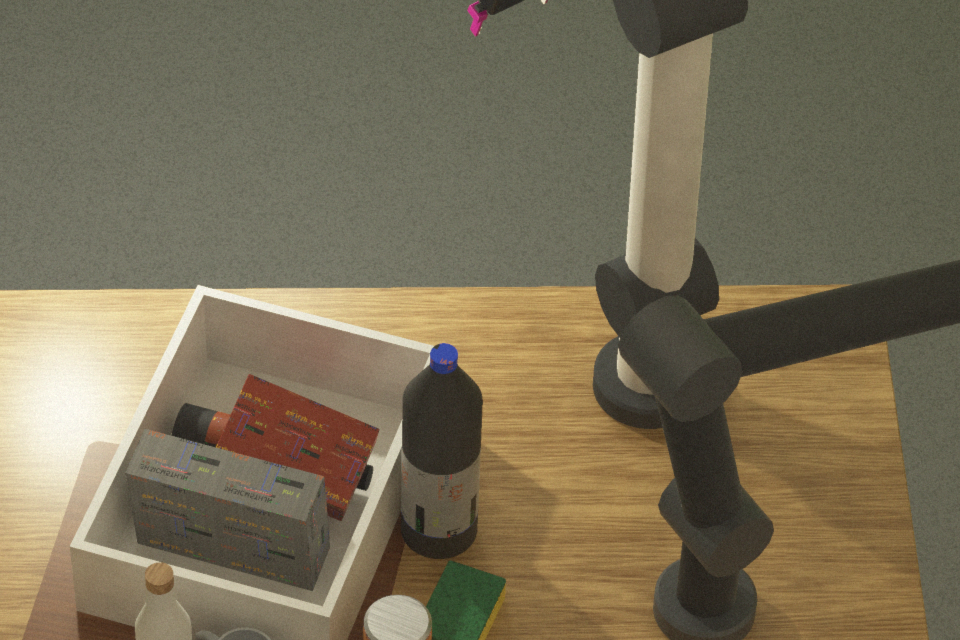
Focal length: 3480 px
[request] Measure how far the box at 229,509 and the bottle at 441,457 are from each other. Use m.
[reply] 0.24 m
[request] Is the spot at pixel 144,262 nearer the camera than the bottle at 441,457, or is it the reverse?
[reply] the bottle at 441,457
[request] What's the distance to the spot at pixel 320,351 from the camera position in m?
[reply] 4.06 m
